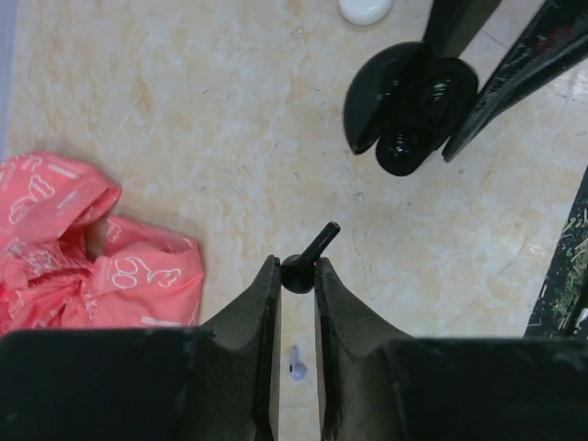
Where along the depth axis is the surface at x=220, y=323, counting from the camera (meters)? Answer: Approx. 0.083 m.
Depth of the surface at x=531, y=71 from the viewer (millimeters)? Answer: Approx. 121 mm.
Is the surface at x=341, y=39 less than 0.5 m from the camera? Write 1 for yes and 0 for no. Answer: 1
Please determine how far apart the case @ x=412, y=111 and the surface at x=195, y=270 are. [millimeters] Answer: Approx. 310 mm.
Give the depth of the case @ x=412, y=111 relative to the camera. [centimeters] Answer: Approx. 13.4 cm.
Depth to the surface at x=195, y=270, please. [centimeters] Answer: Approx. 38.6 cm.
